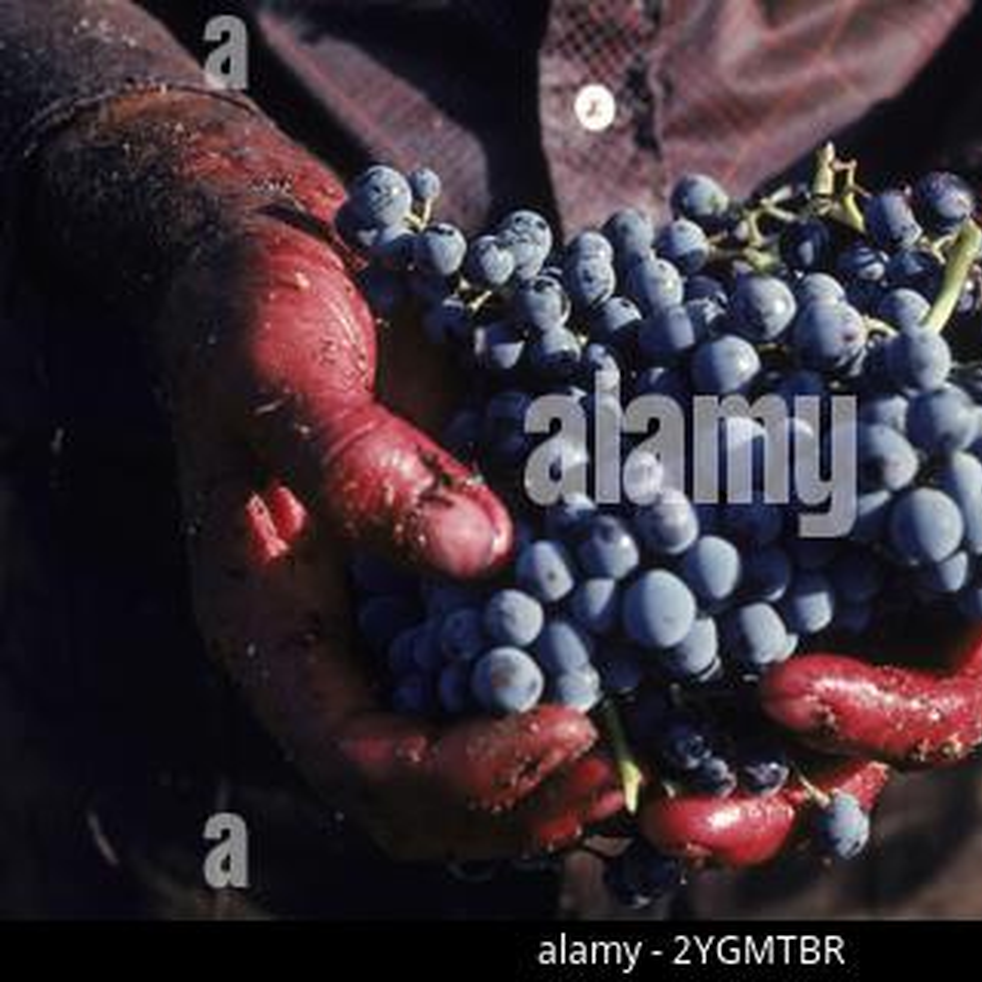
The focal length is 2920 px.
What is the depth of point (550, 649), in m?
0.723
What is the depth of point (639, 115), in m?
0.909
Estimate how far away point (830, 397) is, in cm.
74.2
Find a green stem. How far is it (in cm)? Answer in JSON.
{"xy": [955, 274], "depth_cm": 76.2}
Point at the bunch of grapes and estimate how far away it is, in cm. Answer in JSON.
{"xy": [750, 553], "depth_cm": 73.3}
